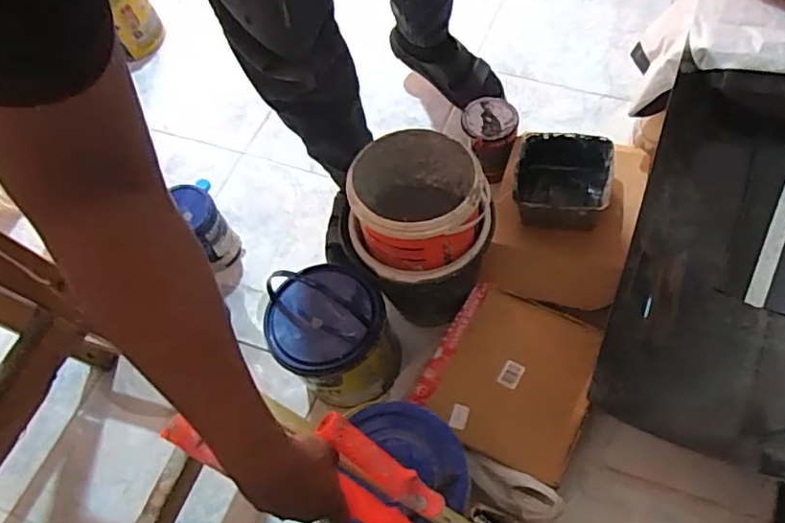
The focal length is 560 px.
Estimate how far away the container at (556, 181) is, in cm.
99.9
